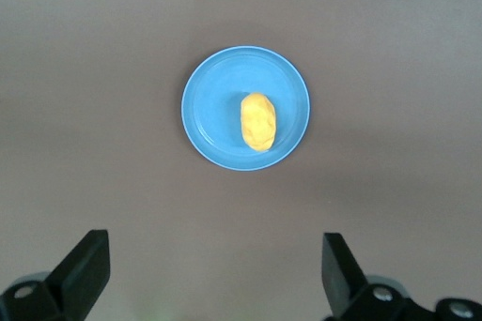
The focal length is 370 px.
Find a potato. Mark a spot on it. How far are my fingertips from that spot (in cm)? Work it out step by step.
Where the fingertips would meet: at (218, 240), depth: about 16.4 cm
Potato: at (256, 123), depth: about 52.9 cm
Forward = object depth - fingertip depth = 52.9 - 16.4 = 36.5 cm
Right of the fingertips: about 3.1 cm
Down from the fingertips: about -3.8 cm
Straight-line distance = sqrt(forward^2 + right^2 + down^2) = sqrt(36.5^2 + 3.1^2 + (-3.8)^2) = 36.8 cm
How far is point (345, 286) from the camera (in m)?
0.12
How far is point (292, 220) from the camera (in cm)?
62.4
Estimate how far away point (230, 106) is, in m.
0.57
